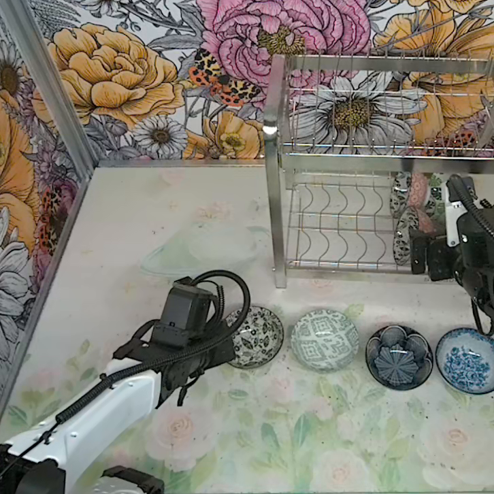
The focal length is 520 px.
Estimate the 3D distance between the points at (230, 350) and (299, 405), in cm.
17.1
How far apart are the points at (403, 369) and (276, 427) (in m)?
0.23
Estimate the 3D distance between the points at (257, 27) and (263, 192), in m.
0.38
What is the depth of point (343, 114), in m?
1.17
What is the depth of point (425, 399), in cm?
88.2
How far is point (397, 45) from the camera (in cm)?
103.3
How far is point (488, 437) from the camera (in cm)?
84.6
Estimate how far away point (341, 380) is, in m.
0.90
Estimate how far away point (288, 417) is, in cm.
85.8
